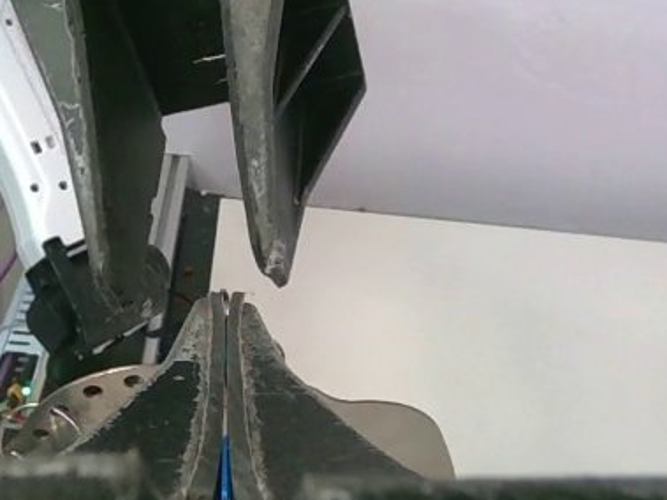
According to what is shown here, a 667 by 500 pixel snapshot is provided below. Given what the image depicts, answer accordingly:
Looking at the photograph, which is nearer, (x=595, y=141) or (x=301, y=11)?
(x=301, y=11)

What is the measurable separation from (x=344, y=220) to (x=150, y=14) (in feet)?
1.930

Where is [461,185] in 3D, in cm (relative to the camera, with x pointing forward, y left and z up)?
(86.2, -13.8, 7.1)

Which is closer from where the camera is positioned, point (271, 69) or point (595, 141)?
point (271, 69)

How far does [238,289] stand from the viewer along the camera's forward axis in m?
0.684

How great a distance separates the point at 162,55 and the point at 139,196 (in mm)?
49

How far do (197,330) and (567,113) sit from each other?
2.449 feet

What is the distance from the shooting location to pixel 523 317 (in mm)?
718

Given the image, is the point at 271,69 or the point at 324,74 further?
the point at 324,74

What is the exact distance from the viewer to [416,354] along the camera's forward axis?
0.663 metres

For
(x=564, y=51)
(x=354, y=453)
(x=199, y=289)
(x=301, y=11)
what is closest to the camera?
(x=354, y=453)

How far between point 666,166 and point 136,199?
0.793m

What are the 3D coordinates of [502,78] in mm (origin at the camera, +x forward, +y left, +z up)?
(778, -164, 171)

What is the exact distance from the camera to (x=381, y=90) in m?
0.781

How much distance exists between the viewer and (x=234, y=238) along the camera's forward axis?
736 mm

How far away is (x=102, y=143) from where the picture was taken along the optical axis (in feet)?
0.535

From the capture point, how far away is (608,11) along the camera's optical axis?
738mm

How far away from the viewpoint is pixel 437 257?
30.10 inches

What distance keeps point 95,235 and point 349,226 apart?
0.623 metres

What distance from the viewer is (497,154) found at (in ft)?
2.745

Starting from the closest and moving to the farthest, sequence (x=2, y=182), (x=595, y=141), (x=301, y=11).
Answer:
(x=301, y=11)
(x=2, y=182)
(x=595, y=141)

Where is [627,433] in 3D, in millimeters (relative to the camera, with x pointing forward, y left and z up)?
(638, -229, -145)

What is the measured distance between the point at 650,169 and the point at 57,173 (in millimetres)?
647
